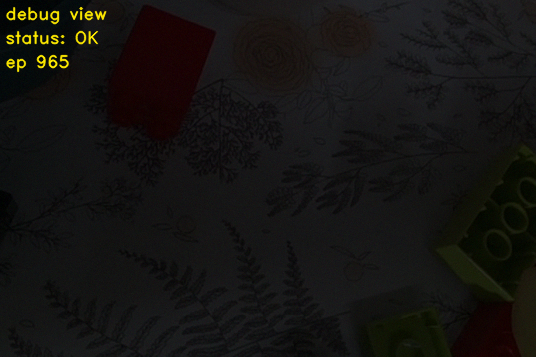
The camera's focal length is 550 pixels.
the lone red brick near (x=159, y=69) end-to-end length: 5 cm
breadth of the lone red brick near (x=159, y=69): 3 cm
